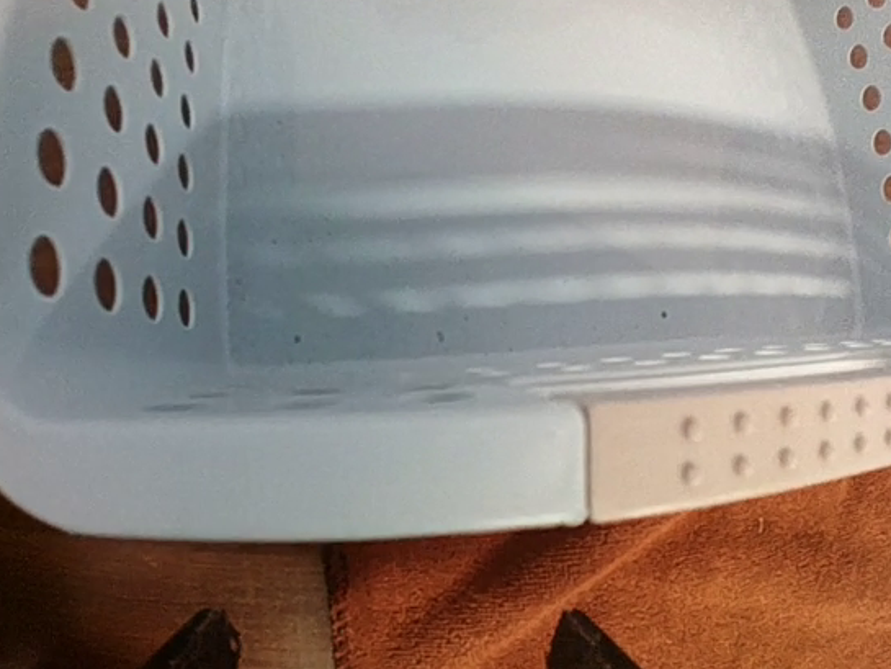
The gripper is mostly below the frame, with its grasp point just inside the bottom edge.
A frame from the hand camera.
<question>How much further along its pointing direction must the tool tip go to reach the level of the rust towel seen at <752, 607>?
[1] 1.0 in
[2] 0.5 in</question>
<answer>1</answer>
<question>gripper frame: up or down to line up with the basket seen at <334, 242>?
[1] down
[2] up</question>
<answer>2</answer>
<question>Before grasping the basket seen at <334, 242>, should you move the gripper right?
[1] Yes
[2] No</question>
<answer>2</answer>
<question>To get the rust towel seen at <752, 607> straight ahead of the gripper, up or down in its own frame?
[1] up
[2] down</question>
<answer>2</answer>
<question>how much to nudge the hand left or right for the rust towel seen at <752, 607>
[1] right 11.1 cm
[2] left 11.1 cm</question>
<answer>1</answer>
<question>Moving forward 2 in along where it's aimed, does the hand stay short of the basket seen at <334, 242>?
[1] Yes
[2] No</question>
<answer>1</answer>
